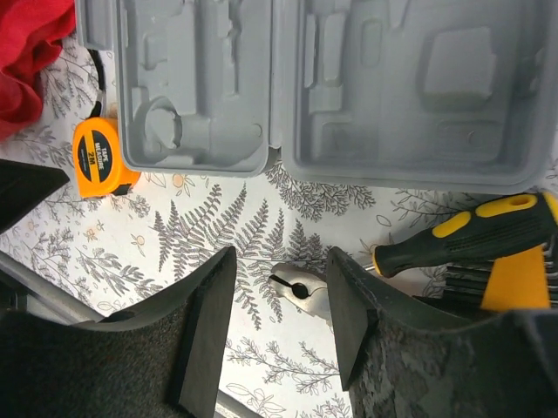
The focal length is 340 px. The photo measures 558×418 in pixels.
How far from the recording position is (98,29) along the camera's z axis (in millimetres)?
221

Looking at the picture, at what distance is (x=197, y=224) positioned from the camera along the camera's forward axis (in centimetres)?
25.1

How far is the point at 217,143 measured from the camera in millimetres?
224

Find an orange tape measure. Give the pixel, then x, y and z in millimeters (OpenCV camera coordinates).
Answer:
(104, 157), at (-134, -42, 255)

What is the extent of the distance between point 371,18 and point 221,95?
0.099 m

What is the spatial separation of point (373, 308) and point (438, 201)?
117mm

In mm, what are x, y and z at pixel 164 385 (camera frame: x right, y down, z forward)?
(-22, 33, 64)

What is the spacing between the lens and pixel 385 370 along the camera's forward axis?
0.210 ft

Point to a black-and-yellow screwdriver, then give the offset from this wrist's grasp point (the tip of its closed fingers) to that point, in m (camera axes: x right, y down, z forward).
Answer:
(467, 233), offset (0.084, -0.009, 0.004)

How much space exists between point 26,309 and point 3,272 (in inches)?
1.97

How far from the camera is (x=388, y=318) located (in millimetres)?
73

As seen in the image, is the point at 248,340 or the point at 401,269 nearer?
the point at 401,269

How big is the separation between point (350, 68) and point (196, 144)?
11.1 cm

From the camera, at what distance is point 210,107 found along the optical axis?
21.9cm

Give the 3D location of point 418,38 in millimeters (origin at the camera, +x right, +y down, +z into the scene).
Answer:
(66, -85, 164)

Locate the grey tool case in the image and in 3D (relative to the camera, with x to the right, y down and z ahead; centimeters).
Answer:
[350,96], at (3.6, -6.2, 18.0)

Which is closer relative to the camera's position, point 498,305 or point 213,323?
point 213,323

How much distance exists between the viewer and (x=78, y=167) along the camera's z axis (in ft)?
0.888

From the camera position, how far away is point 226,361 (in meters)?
0.258
